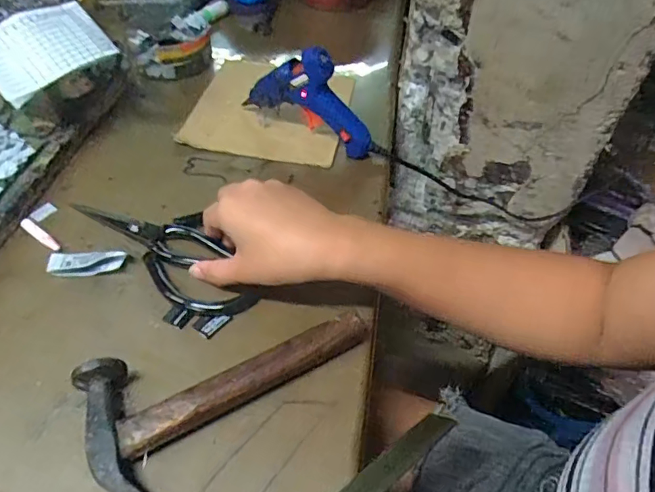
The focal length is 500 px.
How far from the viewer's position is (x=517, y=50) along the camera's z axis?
429mm

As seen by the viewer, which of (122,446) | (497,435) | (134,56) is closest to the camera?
(122,446)

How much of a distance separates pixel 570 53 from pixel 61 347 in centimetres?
46.4

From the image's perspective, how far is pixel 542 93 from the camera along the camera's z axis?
1.486 ft

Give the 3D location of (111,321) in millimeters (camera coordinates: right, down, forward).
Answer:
(-159, 56, 366)

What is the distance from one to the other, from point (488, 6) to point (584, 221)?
414mm

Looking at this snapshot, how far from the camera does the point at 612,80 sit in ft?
1.42

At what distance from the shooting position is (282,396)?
332 millimetres

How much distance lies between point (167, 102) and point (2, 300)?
0.902ft

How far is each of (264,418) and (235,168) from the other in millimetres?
250

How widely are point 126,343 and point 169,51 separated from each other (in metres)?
0.35

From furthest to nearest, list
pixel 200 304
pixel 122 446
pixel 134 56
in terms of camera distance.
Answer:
pixel 134 56 → pixel 200 304 → pixel 122 446

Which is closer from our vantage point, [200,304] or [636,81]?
[200,304]

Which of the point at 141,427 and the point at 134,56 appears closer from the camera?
the point at 141,427

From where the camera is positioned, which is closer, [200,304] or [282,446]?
[282,446]

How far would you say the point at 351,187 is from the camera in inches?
18.42

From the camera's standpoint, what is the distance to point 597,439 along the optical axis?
0.752ft

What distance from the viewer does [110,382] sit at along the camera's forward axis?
1.021 feet

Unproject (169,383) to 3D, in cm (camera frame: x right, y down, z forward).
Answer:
(-10.7, 9.3, 33.8)

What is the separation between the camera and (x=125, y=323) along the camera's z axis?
14.40 inches

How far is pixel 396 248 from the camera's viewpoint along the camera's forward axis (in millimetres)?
328

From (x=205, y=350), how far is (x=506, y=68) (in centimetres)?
35.0

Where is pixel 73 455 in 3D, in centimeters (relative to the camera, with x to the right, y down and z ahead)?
(-15.6, 12.9, 30.6)
